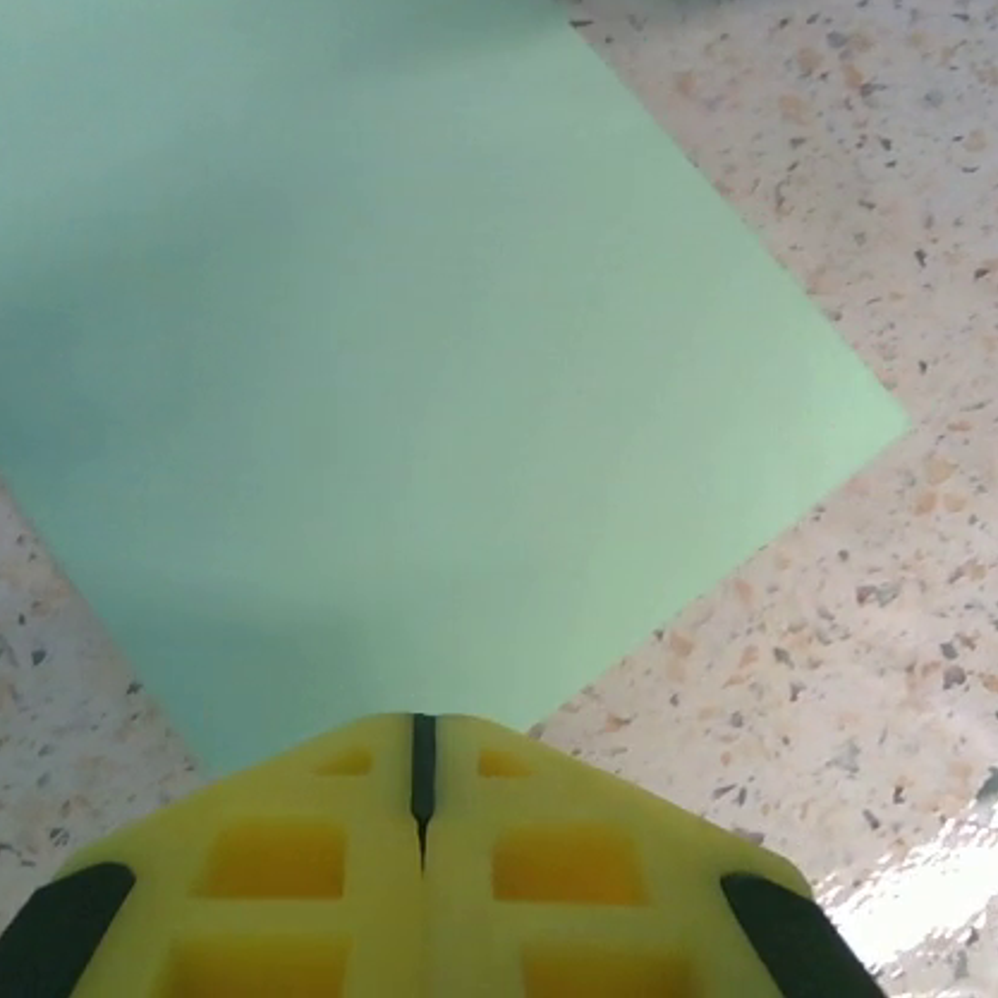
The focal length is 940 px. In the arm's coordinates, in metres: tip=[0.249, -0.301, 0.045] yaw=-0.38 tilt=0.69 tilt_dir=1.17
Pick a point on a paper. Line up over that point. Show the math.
Paper: pixel (374, 364)
Where the gripper would land: (424, 730)
Error right in the picture ≈ -0.008 m
Error up in the picture ≈ 0.052 m
Picture right, in the arm's axes = (cos(yaw), sin(yaw)) = (cos(-0.38), sin(-0.38)) = (0.929, -0.371)
Picture up, in the arm's axes = (-sin(yaw), cos(yaw)) = (0.371, 0.929)
Move = error right · picture right + error up · picture up = -0.008 · (0.929, -0.371) + 0.052 · (0.371, 0.929) = (0.012, 0.051) m
Target = tip + move = (0.249, -0.301) + (0.012, 0.051) = (0.261, -0.250) m
Length of the move = √(0.012² + 0.051²) = 0.052 m
Lined up before moving (within 0.02 m)? 0.052 ≥ 0.02, so no
